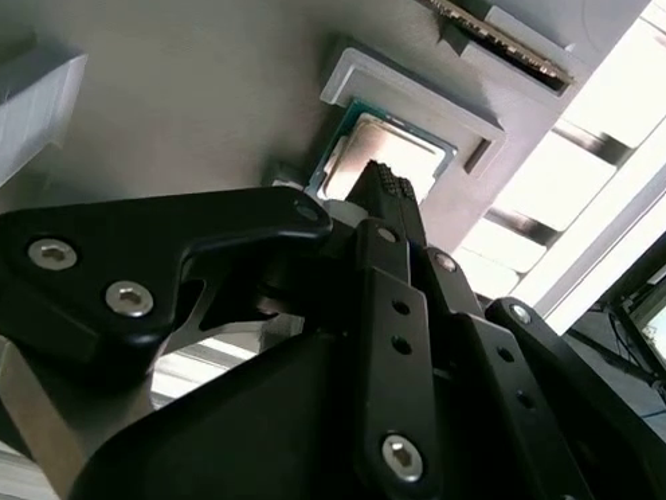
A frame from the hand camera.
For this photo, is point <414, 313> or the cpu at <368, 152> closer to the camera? point <414, 313>
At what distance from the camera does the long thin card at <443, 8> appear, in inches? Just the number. 5.1
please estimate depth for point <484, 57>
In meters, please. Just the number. 0.137
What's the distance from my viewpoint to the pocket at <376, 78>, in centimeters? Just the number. 15.4
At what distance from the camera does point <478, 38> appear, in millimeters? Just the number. 139
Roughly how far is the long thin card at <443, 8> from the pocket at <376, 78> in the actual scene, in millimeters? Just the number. 30
